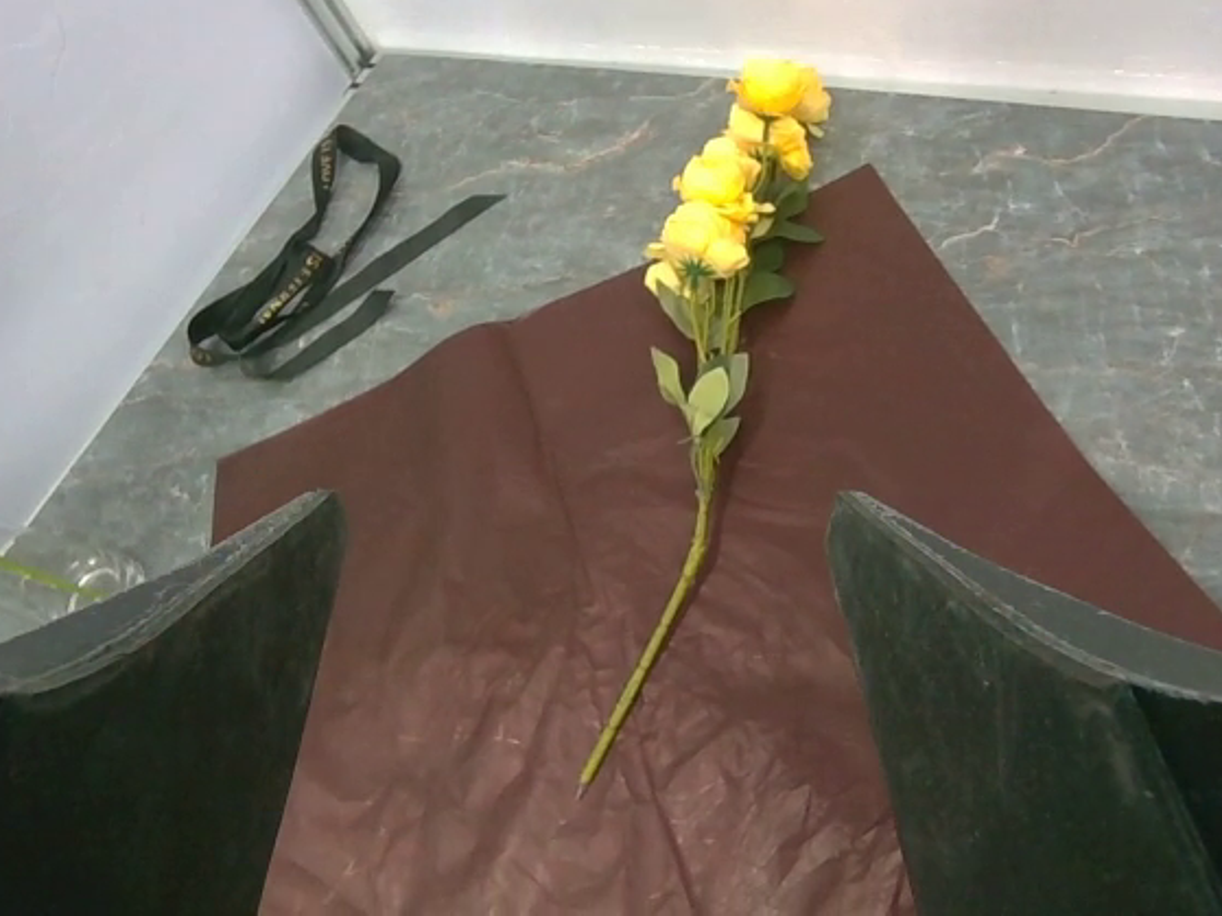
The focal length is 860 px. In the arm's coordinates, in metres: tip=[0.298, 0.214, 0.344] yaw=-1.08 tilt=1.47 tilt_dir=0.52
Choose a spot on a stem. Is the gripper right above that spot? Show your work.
Stem: pixel (709, 462)
Going straight down, the gripper lands at: (815, 799)
Offset right in the image ≈ -0.031 m
Offset up in the image ≈ 0.178 m
Image right, in the arm's axes = (cos(yaw), sin(yaw)) = (cos(-1.08), sin(-1.08)) = (0.471, -0.882)
Image up, in the arm's axes = (-sin(yaw), cos(yaw)) = (0.882, 0.471)
Move = offset right × image right + offset up × image up = -0.031 × (0.471, -0.882) + 0.178 × (0.882, 0.471) = (0.142, 0.111) m
Goal = tip + move = (0.298, 0.214) + (0.142, 0.111) = (0.440, 0.325) m
Distance to move = √(0.142² + 0.111²) = 0.180 m
Lined up (within 0.02 m)? 0.180 ≥ 0.02, so no
